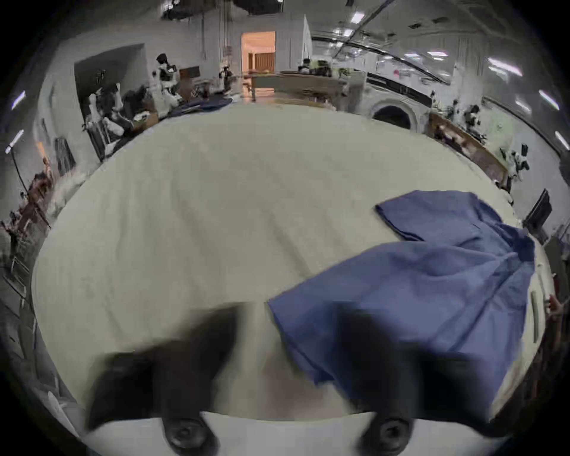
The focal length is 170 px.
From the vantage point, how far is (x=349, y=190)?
19.7 centimetres

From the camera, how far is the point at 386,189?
207mm

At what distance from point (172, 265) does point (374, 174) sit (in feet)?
0.945

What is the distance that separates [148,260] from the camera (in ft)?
0.428

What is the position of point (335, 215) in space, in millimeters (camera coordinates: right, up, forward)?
(52, 13, 168)

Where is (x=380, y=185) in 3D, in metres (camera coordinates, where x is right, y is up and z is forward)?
(0.135, 0.061, 0.211)

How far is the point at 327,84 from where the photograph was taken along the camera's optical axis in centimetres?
90.7

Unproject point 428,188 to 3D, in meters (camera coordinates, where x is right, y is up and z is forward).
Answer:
(0.258, 0.072, 0.227)

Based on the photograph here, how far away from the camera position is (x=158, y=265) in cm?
12.8

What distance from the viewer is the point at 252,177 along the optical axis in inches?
8.05

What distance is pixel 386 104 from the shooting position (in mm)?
819

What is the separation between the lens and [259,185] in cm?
19.5

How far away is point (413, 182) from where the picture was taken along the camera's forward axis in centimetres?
23.3

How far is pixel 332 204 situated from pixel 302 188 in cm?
4.0
